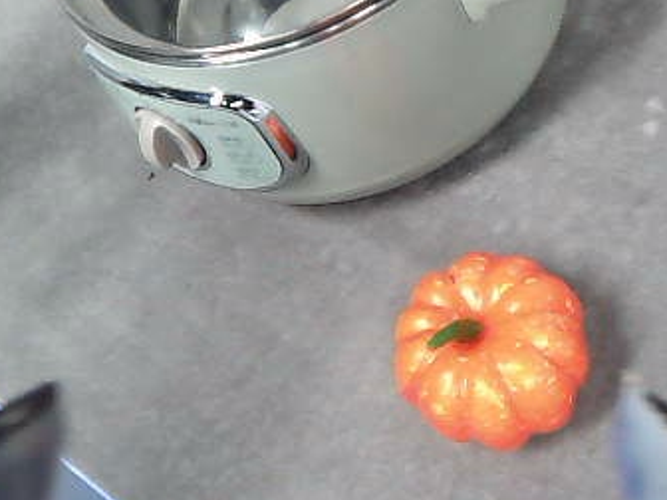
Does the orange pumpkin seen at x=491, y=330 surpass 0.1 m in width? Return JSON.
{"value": false}

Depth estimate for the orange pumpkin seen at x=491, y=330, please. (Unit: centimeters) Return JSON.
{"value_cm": 36.2}

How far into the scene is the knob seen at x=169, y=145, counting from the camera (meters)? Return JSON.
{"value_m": 0.419}

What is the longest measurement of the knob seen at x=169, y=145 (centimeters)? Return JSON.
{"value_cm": 3.6}

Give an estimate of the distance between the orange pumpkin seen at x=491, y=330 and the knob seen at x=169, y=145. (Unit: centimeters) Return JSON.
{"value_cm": 17.2}

